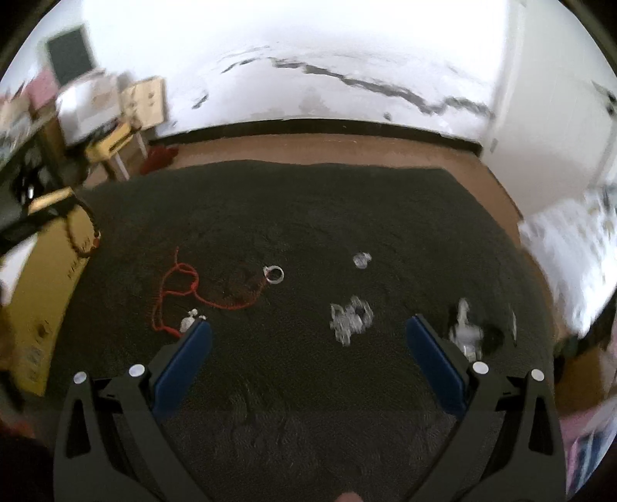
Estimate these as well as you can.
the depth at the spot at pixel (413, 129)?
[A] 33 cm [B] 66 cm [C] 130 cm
C
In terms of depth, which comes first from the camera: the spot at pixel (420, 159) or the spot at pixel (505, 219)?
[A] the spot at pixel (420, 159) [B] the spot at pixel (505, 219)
B
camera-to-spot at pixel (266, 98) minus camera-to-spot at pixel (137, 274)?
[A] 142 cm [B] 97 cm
B
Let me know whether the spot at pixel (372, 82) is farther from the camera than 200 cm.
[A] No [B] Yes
A
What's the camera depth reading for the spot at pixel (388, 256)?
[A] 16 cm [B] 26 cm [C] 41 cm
B
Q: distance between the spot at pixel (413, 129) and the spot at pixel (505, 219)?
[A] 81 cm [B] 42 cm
A
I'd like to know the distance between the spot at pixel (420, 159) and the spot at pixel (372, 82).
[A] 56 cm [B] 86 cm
A
